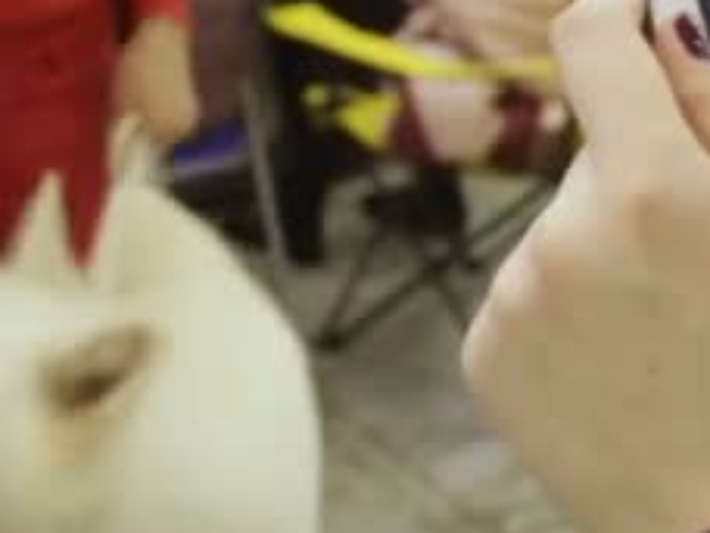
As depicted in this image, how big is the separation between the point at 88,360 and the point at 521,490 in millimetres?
983

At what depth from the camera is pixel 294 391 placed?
1.64 m

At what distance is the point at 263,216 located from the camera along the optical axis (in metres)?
2.77

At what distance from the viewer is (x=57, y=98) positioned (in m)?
1.46

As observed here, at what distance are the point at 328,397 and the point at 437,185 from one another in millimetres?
461

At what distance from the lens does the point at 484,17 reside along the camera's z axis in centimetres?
240

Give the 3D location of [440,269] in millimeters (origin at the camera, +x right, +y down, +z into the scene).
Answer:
(129, 5, 2636)

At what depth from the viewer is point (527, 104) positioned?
2378 mm

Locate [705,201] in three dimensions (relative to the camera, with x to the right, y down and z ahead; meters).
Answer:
(0.11, -0.02, 0.53)

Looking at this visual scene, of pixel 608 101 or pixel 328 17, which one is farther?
pixel 328 17

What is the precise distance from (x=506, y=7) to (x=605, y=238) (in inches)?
74.5

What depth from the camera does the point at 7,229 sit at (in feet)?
4.94

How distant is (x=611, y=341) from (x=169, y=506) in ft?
3.35

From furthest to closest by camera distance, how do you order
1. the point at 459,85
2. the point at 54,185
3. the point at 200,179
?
the point at 200,179 → the point at 459,85 → the point at 54,185

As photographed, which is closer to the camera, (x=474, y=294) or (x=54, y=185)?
(x=54, y=185)

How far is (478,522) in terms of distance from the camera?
2264mm

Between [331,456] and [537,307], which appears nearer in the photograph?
[537,307]

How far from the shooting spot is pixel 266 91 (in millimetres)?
2797

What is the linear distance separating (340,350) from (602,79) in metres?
2.10

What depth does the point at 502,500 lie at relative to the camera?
2305 mm

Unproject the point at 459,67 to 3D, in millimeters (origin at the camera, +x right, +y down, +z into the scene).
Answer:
(136, -260, 2287)

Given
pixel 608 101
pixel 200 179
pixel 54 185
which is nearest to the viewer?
pixel 608 101

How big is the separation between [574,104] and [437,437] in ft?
6.20
